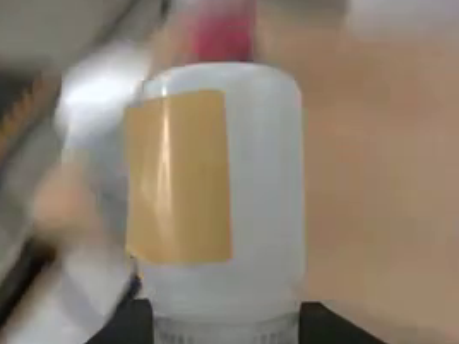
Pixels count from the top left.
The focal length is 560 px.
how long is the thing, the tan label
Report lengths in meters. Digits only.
0.031
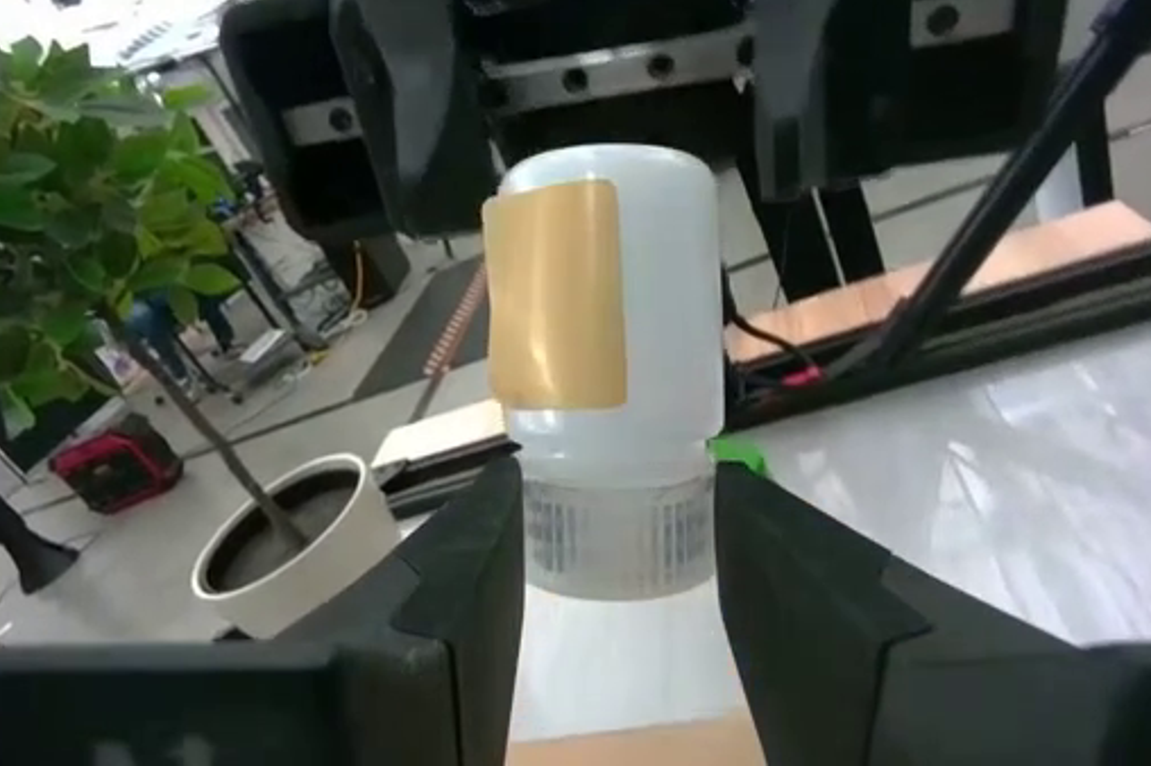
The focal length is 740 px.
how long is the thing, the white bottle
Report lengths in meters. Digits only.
0.064
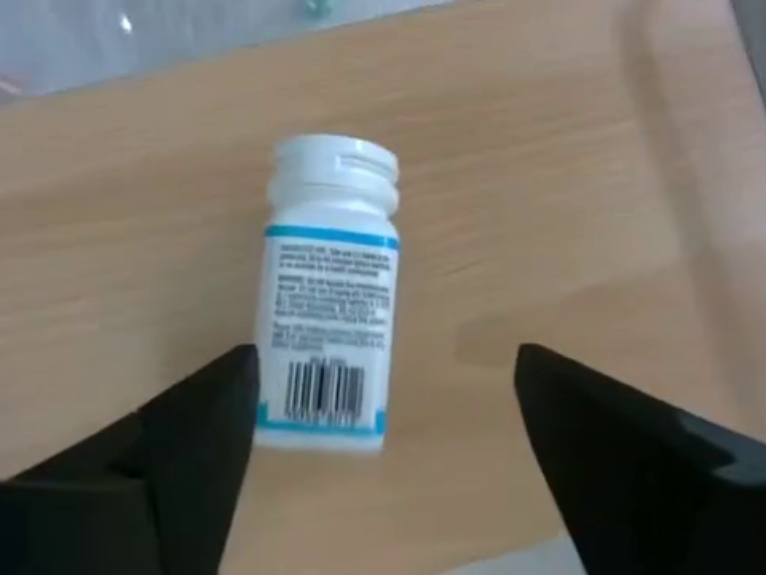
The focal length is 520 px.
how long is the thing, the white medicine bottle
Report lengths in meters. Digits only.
0.076
